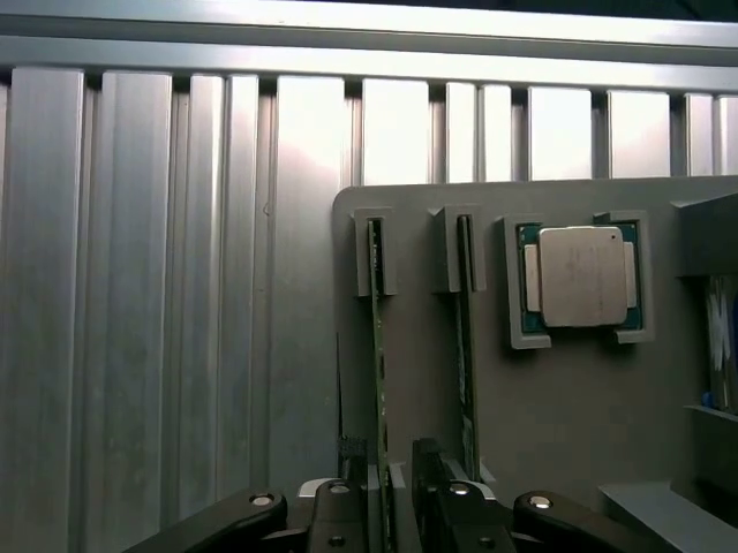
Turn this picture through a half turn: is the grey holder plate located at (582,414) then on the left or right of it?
Left
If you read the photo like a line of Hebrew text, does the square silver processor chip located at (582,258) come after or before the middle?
Before
